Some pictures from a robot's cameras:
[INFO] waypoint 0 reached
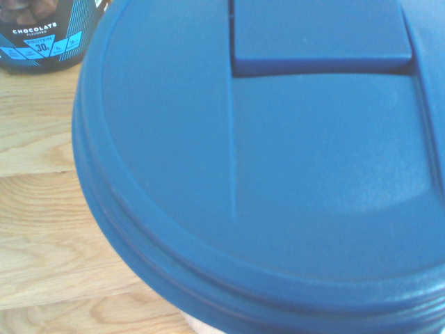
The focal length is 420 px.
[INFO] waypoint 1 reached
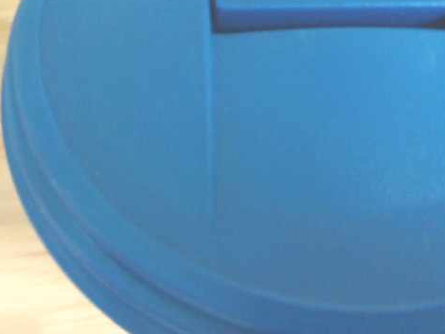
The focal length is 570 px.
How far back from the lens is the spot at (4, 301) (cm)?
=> The camera is 37.6 centimetres from the spot at (4, 301).
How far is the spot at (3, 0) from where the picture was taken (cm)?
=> Somewhere near 45.6 centimetres.
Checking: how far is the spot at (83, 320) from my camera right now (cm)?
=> Estimated at 37.8 centimetres.
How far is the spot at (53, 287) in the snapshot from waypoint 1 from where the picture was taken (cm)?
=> The spot at (53, 287) in the snapshot from waypoint 1 sits about 38.2 centimetres away.
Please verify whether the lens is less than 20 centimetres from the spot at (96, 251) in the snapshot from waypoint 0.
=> no
